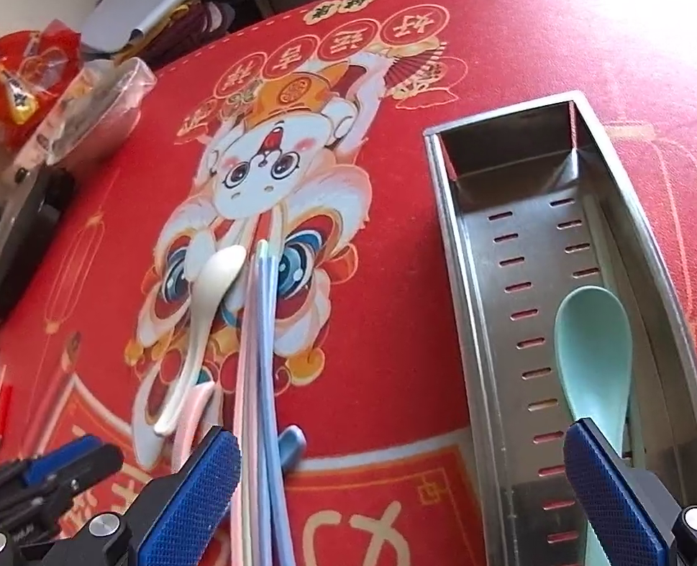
Input: Calculate the distance from the steel utensil tray at pixel 463,298 to the chopsticks at pixel 262,413.
Output: 12.8 centimetres
Input: Between the mint green spoon at pixel 596,370 and the point at 236,269, how far is it?
Output: 23.8 centimetres
Input: Say how far the point at 454,170 is from the point at 194,312.
Output: 19.9 centimetres
Input: What's the straight distance from the point at 54,402 over to the point at 40,370?
Output: 6.8 centimetres
Input: Could you work out the distance between the point at 514,140 and the point at 48,91?
Output: 81.5 centimetres
Input: Guess how far the steel utensil tray at pixel 463,298 is from the lens.
Output: 18.8 centimetres
